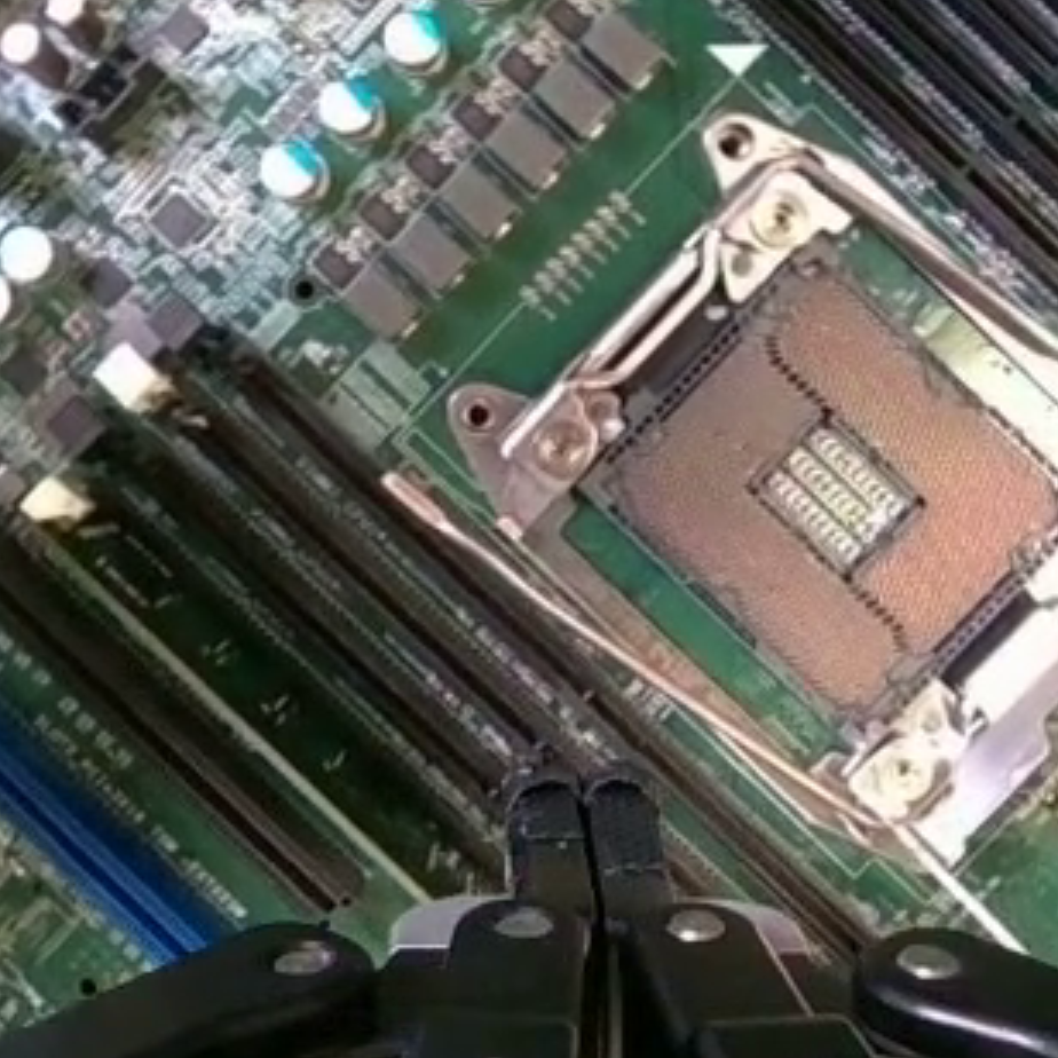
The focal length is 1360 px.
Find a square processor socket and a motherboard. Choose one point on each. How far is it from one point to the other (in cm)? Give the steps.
Square processor socket: at (812, 475), depth: about 20.2 cm
Motherboard: at (592, 249), depth: about 20.4 cm
Difference in the image plane: about 4.7 cm
Depth difference = 20.4 - 20.2 = 0.2 cm
Total distance = sqrt(difference in the image plane^2 + depth difference^2) = sqrt(4.7^2 + 0.2^2) = 4.7 cm
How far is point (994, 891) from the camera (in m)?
0.203
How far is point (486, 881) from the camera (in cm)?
20.4
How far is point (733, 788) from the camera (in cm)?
20.3
